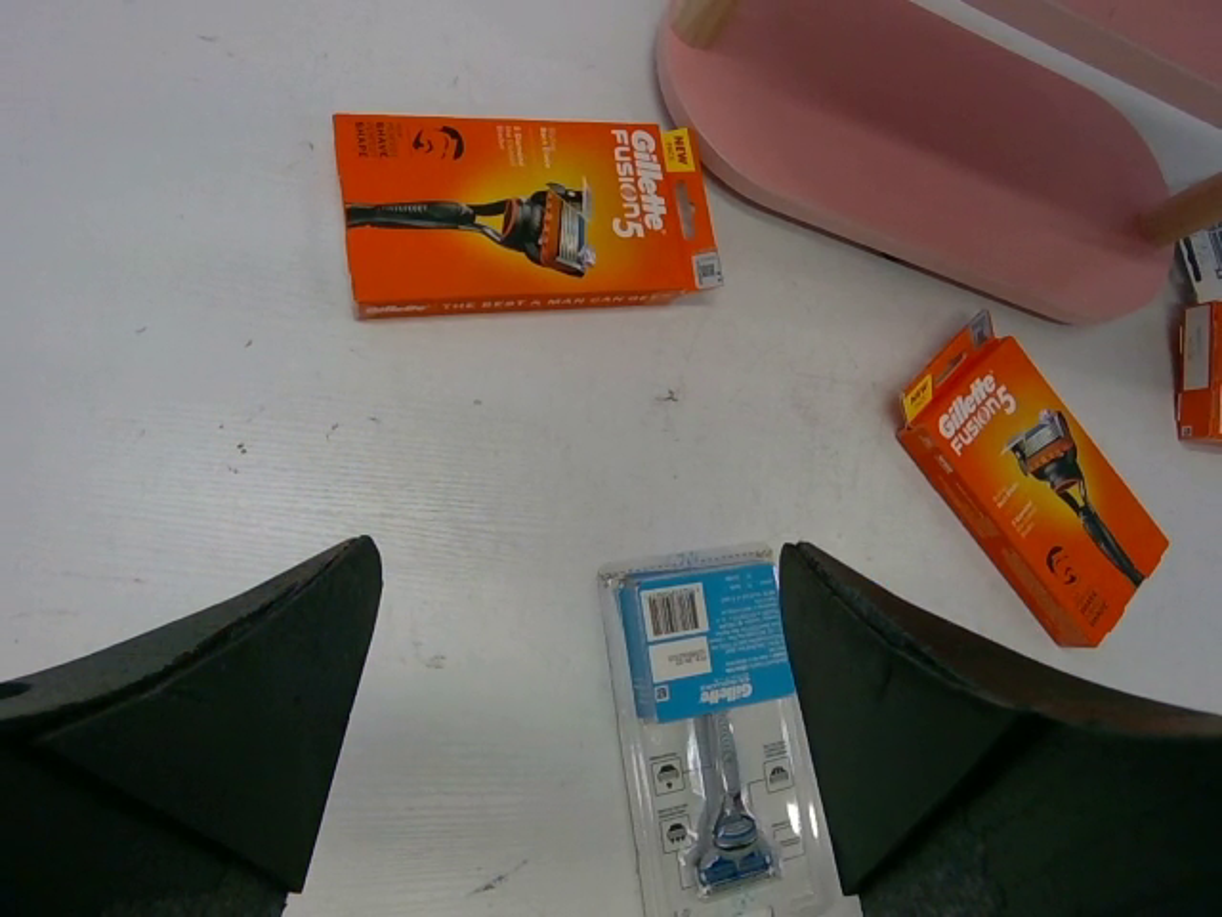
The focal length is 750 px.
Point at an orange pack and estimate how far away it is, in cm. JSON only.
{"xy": [990, 434], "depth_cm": 45.4}
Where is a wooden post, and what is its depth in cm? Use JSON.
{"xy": [1194, 209], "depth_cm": 49.1}
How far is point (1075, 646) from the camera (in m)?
0.459
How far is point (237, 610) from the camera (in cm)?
10.4
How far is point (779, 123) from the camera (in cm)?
44.2
